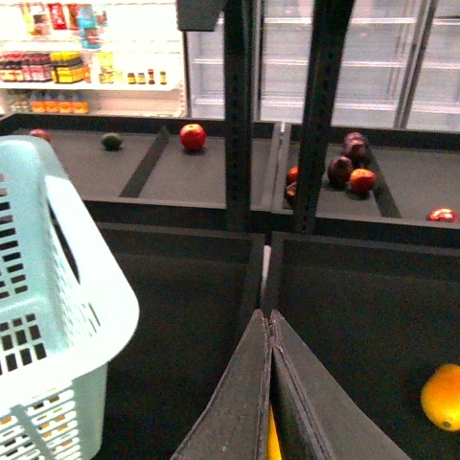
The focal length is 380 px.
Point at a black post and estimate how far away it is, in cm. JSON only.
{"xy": [236, 42], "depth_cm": 64.5}
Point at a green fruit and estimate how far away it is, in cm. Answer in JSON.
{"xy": [112, 141], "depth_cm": 136.8}
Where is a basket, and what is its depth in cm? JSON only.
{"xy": [20, 337], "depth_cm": 44.0}
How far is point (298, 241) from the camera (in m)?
0.792
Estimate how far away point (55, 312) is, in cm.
42.3
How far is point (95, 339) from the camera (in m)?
0.188
